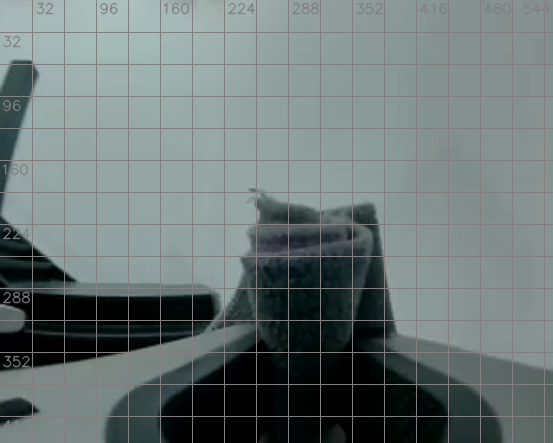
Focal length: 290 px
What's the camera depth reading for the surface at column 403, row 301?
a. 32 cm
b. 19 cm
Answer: a
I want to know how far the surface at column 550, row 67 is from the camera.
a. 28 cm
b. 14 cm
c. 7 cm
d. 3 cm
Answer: b
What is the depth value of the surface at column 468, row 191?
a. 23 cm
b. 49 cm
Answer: a
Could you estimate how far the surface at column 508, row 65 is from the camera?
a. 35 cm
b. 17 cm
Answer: b
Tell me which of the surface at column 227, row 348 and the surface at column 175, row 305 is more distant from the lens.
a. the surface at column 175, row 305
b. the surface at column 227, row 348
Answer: a
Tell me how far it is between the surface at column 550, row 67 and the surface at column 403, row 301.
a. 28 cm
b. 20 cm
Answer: a
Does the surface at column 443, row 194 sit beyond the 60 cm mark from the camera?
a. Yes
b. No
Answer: b
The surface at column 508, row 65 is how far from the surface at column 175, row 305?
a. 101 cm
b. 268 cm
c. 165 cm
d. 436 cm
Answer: c
